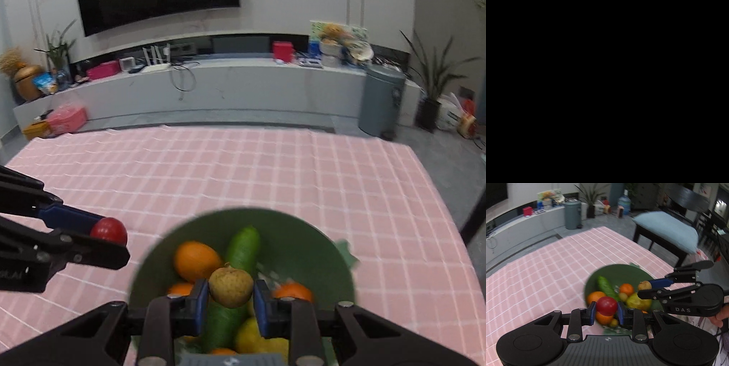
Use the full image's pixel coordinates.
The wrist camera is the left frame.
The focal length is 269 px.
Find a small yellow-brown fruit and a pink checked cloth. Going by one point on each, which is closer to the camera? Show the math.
Small yellow-brown fruit: pixel (231, 287), depth ≈ 13.4 cm
Pink checked cloth: pixel (254, 171), depth ≈ 45.6 cm
Comparison: 13.4 < 45.6
Closer to the camera: small yellow-brown fruit
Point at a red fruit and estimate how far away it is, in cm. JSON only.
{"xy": [108, 230], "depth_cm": 16.1}
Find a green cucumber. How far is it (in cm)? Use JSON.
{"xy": [243, 248], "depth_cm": 26.2}
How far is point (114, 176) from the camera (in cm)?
48.1
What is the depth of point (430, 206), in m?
0.37
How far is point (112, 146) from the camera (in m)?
0.58
